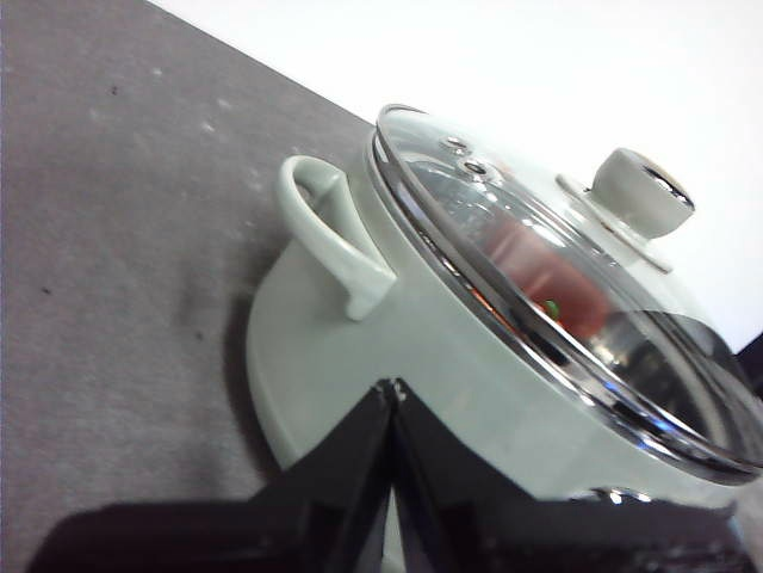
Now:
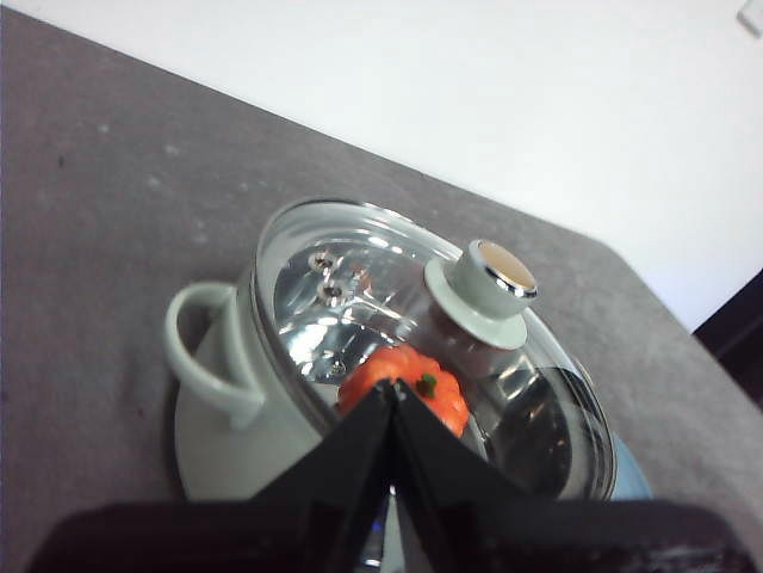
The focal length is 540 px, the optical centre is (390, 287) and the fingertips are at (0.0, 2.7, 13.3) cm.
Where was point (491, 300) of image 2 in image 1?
[647, 203]
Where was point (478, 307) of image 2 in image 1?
[626, 214]
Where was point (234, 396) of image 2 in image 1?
[361, 264]
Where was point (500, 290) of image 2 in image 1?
[661, 191]
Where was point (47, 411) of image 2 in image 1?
[93, 314]
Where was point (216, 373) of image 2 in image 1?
[341, 237]
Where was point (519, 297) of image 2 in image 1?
[681, 202]
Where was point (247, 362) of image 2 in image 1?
[369, 237]
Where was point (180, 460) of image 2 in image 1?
[256, 375]
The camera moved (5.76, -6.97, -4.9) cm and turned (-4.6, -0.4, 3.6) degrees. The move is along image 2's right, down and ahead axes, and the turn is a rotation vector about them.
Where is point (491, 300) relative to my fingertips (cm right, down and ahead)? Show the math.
In image 1: (647, 203)
Lens distortion: small
With the camera's turn undone = (647, 203) rotated by (4.6, 0.4, -3.6) degrees = (649, 141)
Parallax in y = 141 - 300 = -159 px
Pixels from centre = 141 - 287 = -146 px
Depth = (focal length * move down - pixels from centre * move ahead) / parallax = (540 * (-6.97) - (-146) * (-4.9)) / (-159) = (-3763.8 - 715.4) / (-159) = -4479.2 / (-159) = 28.2 cm
Right of the camera = (x - centre x) * depth / focal length = (491 - 390) * 28.2 / 540 = 5.3 cm
Down from the camera = (y - centre y) * depth / focal length = (300 - 287) * 28.2 / 540 = 0.7 cm
From the fingertips = (right, down, depth) - fingertips = (5.3, 0.7, 28.2) - (0.0, 2.7, 13.3) = (5.3, -2.0, 14.9) cm
Is that point where the fingertips would close? no
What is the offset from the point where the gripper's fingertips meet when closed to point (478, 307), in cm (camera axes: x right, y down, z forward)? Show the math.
In image 1: (626, 214)
Lens distortion: small
With the camera's turn undone = (626, 214) rotated by (4.6, 0.4, -3.6) degrees = (628, 154)
Parallax in y = 154 - 307 = -153 px
Pixels from centre = 154 - 287 = -133 px
Depth = (focal length * move down - pixels from centre * move ahead) / parallax = (540 * (-6.97) - (-133) * (-4.9)) / (-153) = (-3763.8 - 651.7) / (-153) = -4415.5 / (-153) = 28.9 cm
Right of the camera = (x - centre x) * depth / focal length = (478 - 390) * 28.9 / 540 = 4.7 cm
Down from the camera = (y - centre y) * depth / focal length = (307 - 287) * 28.9 / 540 = 1.1 cm
From the fingertips = (right, down, depth) - fingertips = (4.7, 1.1, 28.9) - (0.0, 2.7, 13.3) = (4.7, -1.6, 15.6) cm
Is that point where the fingertips would close? no
